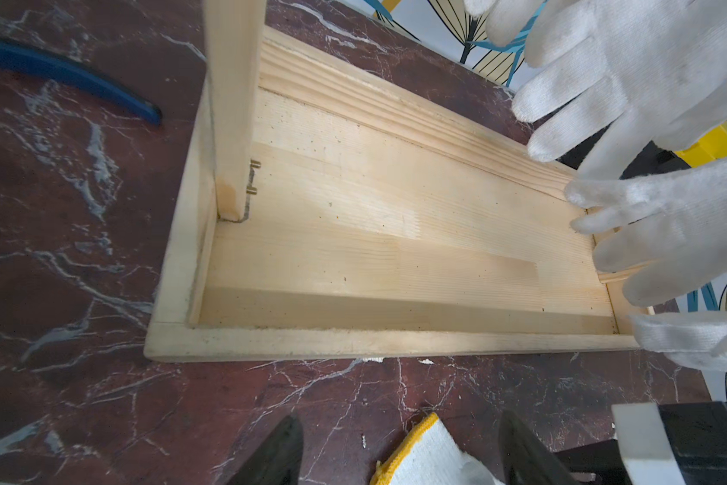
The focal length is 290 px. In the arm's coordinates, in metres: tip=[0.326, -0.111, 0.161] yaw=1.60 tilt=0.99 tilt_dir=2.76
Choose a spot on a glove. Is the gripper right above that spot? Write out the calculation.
Glove: pixel (721, 213)
Where the gripper would land: (296, 405)
Error right in the picture ≈ 0.192 m
Error up in the picture ≈ 0.101 m
Picture right, in the arm's axes = (cos(yaw), sin(yaw)) = (cos(1.60), sin(1.60)) = (-0.029, 1.000)
Picture up, in the arm's axes = (-sin(yaw), cos(yaw)) = (-1.000, -0.029)
Move = error right × picture right + error up × picture up = 0.192 × (-0.029, 1.000) + 0.101 × (-1.000, -0.029) = (-0.107, 0.189) m
Target = tip + move = (0.326, -0.111) + (-0.107, 0.189) = (0.219, 0.078) m
Length of the move = √((-0.107)² + 0.189²) = 0.217 m
Lined up (within 0.02 m)? 0.217 ≥ 0.02, so no
